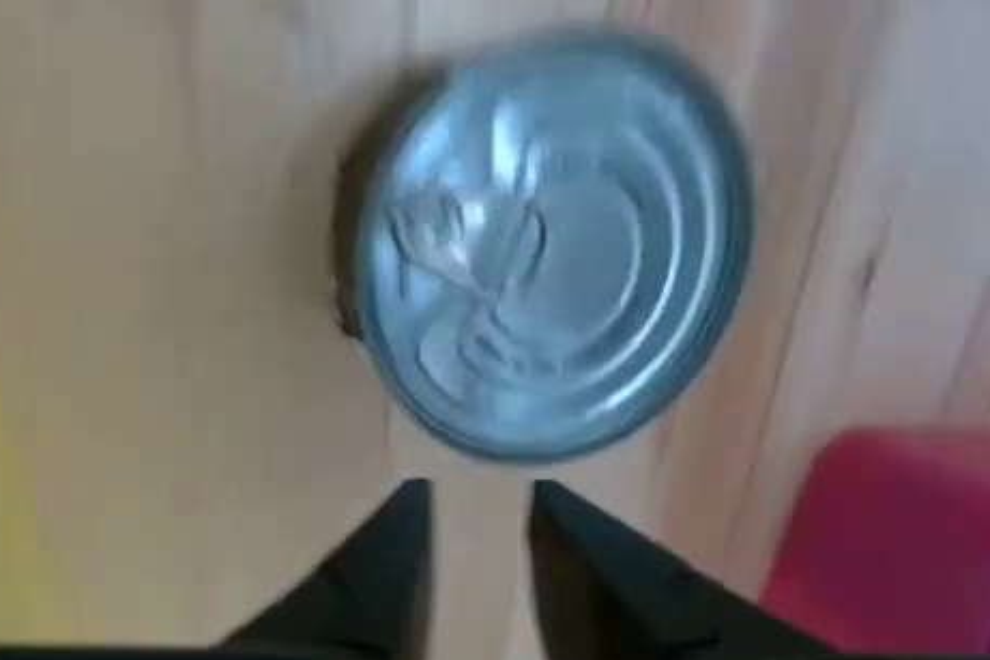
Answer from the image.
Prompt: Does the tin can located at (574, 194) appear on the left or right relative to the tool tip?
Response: right

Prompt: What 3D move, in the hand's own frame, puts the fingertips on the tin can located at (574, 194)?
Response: right by 0.020m / up by 0.044m / forward by 0.043m

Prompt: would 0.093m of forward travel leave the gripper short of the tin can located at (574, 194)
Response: nope

